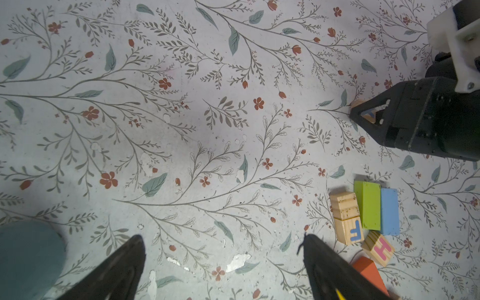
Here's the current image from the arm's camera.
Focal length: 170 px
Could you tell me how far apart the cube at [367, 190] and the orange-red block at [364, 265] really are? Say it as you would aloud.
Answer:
nine centimetres
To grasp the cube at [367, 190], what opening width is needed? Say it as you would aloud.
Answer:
three centimetres
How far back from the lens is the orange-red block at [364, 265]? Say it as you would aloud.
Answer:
twenty-three centimetres
